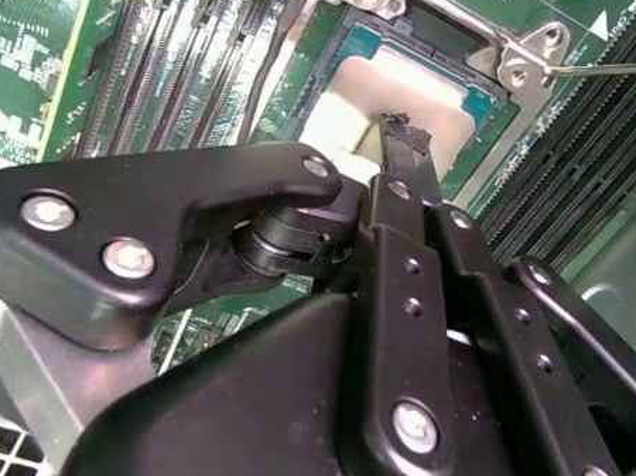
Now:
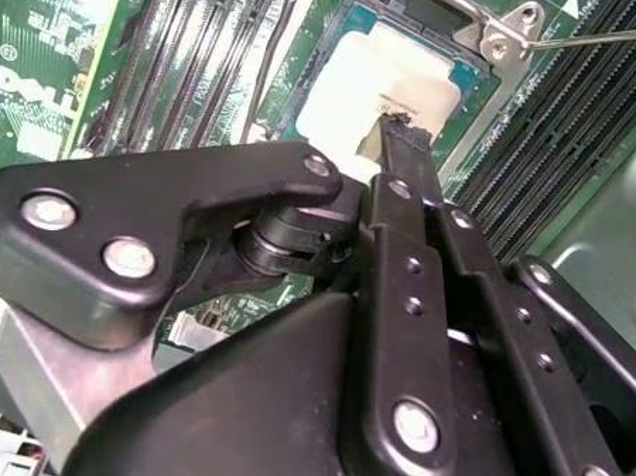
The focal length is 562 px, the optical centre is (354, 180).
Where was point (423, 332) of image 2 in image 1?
on the gripper
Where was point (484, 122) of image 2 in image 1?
[499, 153]
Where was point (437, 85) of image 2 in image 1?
[448, 114]
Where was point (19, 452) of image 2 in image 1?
out of view
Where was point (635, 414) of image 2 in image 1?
on the gripper
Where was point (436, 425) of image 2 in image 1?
on the gripper
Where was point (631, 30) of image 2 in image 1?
out of view
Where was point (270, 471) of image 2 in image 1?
on the gripper
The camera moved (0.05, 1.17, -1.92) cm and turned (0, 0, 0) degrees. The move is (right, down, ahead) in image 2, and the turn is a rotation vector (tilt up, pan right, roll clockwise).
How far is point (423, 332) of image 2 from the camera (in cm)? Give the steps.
Match in image 1: it moves with the camera, so can't triangulate
Depth by eye ~ 8.1 cm
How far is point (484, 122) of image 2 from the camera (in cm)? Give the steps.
Match in image 1: (499, 153)
Lens distortion: small
Corrected for the turn = (499, 153) rotated by (0, 0, 0) degrees = (499, 153)
Parallax in y = 153 - 122 = 31 px
Pixels from centre = 153 - 180 = -27 px
Depth = (focal length * move down - pixels from centre * move ahead) / parallax = (562 * 1.17 - (-27) * (-1.92)) / 31 = (657.54 - 51.84) / 31 = 605.7 / 31 = 19.5 cm
